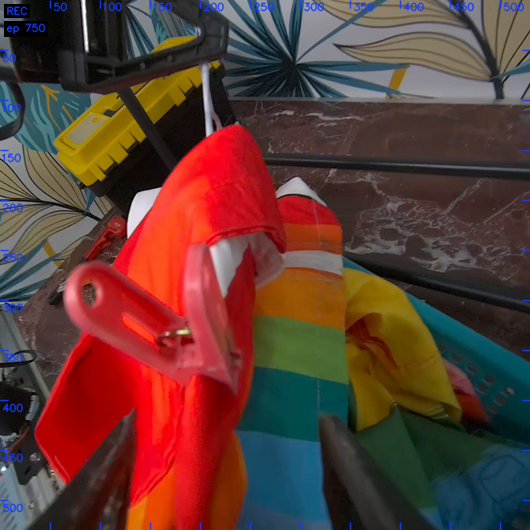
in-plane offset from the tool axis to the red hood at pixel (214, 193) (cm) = 0.5 left, 6.0 up
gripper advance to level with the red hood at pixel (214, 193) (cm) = 4.5
